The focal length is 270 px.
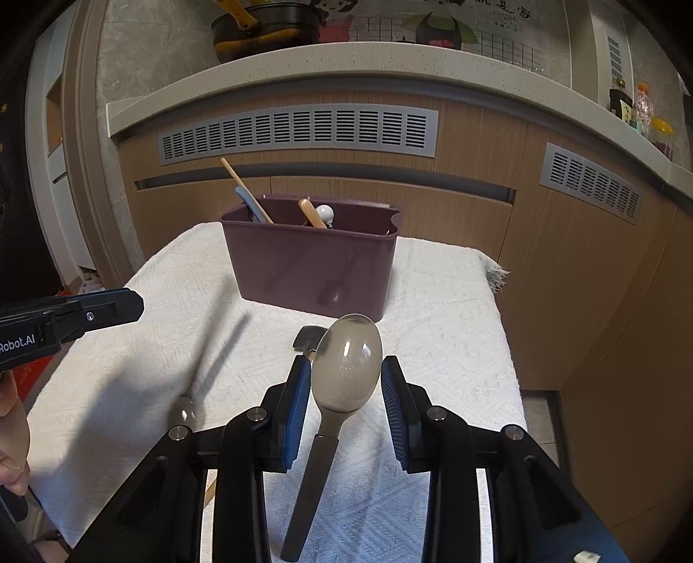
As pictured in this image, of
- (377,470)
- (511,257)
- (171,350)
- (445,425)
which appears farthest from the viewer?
(511,257)

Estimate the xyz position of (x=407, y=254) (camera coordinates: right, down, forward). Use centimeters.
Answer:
(9.7, -6.1, 40.6)

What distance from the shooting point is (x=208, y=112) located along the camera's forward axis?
0.380 m

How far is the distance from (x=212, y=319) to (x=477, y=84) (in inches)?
18.87

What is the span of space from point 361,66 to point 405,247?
0.300 m

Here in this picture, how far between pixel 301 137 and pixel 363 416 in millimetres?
420

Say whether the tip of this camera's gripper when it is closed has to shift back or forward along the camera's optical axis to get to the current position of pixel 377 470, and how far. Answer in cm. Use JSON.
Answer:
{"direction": "forward", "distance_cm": 3.2}

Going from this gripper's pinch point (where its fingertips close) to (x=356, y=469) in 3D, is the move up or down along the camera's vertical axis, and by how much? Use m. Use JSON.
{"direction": "down", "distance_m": 0.090}

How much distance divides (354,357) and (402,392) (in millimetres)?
34

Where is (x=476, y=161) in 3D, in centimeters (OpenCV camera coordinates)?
(20.9, -21.1, 35.1)

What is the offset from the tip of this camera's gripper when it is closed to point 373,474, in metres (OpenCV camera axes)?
(0.019, 0.092, 0.030)

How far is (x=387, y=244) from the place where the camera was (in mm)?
227

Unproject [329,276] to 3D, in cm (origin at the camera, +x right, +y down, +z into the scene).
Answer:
(-1.5, -1.7, 25.8)

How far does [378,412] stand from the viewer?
0.202 metres

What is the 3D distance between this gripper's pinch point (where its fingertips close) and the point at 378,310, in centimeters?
15.3

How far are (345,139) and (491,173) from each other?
0.802 ft

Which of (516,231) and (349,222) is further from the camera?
(516,231)

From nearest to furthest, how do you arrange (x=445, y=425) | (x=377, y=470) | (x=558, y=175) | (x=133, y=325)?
(x=445, y=425), (x=377, y=470), (x=133, y=325), (x=558, y=175)

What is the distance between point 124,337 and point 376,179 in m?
0.447

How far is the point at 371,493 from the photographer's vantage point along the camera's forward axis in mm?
147

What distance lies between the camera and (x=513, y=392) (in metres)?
0.208

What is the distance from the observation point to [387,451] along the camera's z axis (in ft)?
0.569

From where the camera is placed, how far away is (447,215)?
16.50 inches

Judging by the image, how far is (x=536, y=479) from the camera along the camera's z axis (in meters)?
0.045

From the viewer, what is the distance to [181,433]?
64 mm

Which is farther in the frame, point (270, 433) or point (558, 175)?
point (558, 175)

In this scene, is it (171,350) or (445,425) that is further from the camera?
(171,350)
